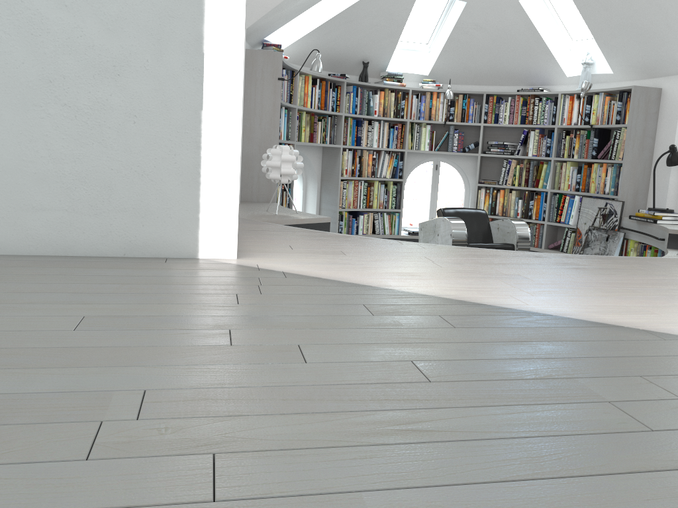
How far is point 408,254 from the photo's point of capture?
2960 millimetres

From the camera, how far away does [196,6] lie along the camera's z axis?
7.86 feet

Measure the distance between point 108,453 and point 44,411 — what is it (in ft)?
0.68

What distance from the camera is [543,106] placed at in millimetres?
7046

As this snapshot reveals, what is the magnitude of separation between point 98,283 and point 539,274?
72.1 inches

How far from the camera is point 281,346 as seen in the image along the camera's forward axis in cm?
146

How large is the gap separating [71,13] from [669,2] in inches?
195

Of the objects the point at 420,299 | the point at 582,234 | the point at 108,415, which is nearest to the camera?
the point at 108,415

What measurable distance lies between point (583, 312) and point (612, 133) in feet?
17.8

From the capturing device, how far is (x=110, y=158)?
7.92 ft

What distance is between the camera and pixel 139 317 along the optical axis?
1.64 m

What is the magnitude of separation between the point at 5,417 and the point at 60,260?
1.43m

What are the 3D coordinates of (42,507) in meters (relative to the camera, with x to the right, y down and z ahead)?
(-0.39, 0.36, 0.77)

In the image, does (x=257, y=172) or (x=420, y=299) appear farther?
(x=257, y=172)

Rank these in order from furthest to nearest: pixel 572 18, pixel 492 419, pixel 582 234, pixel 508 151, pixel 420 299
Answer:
pixel 572 18 > pixel 508 151 > pixel 582 234 > pixel 420 299 > pixel 492 419

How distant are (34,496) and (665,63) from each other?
262 inches

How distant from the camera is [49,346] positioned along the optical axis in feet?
4.51

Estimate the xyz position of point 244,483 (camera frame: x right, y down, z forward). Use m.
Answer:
(-0.14, 0.36, 0.86)

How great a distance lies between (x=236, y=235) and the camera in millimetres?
2570

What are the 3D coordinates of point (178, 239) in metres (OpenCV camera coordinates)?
(-0.69, 0.01, 2.52)

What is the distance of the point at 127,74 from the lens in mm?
2381

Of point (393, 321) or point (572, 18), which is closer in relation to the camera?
point (393, 321)

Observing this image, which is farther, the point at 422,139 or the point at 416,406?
the point at 422,139
